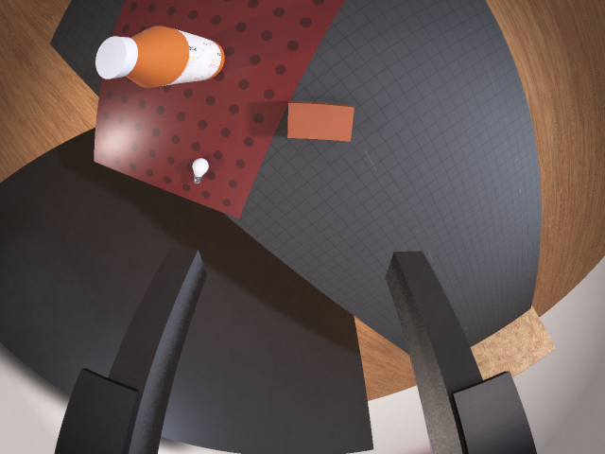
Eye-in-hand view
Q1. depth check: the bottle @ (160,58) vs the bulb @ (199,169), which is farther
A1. The bulb is more distant.

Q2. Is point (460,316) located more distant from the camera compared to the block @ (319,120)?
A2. yes

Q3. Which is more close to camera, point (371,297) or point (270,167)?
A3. Point (270,167) is closer.

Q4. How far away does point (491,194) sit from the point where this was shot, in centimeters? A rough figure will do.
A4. Point (491,194) sits about 35 cm away.

